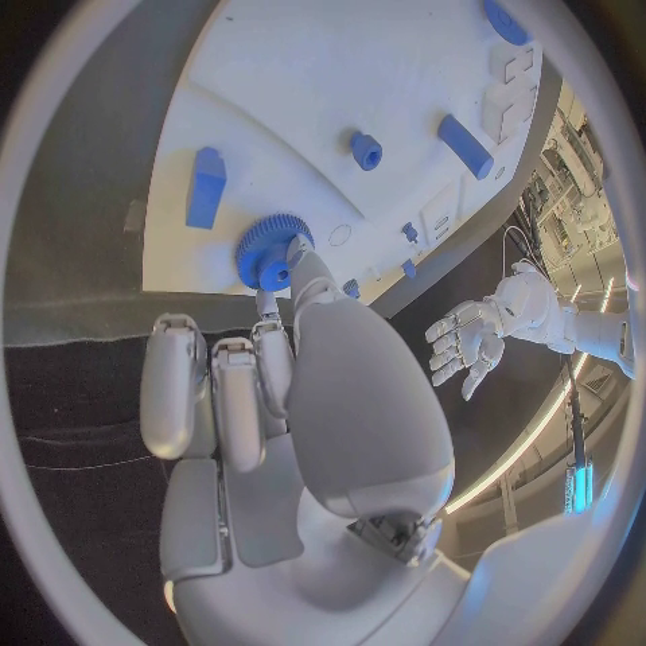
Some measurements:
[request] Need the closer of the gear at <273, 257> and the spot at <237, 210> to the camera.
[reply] spot at <237, 210>
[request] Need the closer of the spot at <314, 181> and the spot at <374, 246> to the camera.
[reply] spot at <314, 181>
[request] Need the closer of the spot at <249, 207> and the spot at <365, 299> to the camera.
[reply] spot at <249, 207>
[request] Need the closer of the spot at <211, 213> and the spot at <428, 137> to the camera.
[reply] spot at <211, 213>
